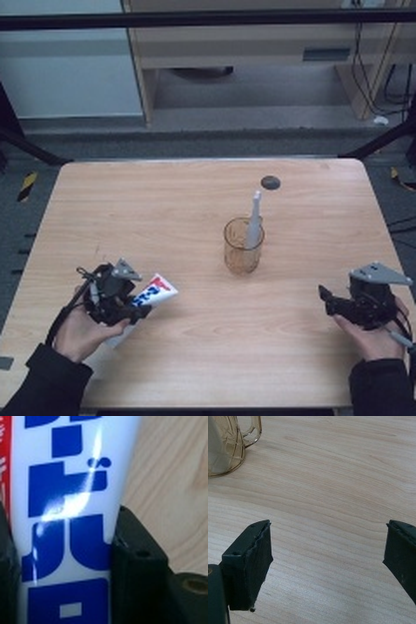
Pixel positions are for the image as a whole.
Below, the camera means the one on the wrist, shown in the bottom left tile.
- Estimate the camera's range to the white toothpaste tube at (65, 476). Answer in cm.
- 8.3 centimetres
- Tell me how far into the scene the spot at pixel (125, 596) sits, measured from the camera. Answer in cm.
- 8.2 centimetres
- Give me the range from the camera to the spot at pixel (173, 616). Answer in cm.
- 7.3 centimetres
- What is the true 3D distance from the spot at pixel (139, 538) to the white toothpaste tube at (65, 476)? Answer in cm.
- 2.2 centimetres
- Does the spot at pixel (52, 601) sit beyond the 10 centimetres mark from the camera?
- no
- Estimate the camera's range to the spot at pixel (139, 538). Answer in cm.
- 8.9 centimetres
